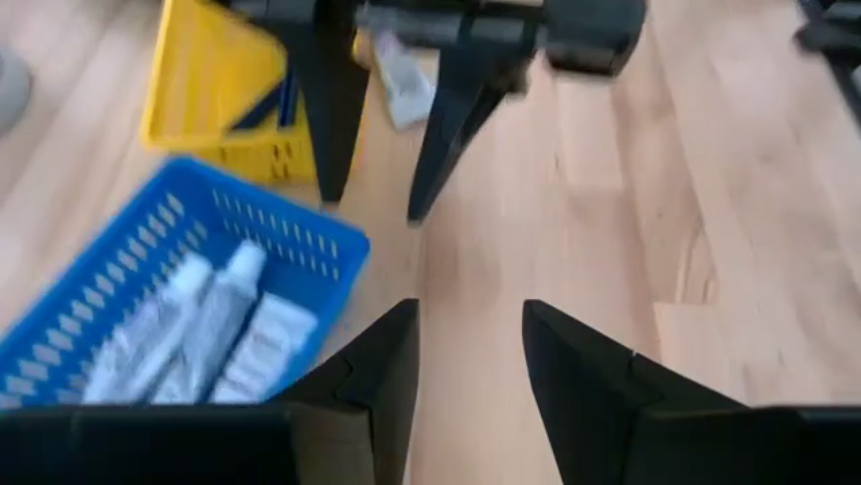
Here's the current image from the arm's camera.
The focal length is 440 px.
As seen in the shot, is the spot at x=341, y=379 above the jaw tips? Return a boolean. False.
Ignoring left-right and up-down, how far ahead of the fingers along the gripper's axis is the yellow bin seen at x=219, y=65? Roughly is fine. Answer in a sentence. The along-axis distance from the fingertips to the yellow bin seen at x=219, y=65 works out to 0.24 meters.
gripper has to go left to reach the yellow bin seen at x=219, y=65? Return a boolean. true
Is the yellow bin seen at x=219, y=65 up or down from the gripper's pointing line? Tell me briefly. Go up.
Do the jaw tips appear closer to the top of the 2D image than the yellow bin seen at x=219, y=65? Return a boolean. False.
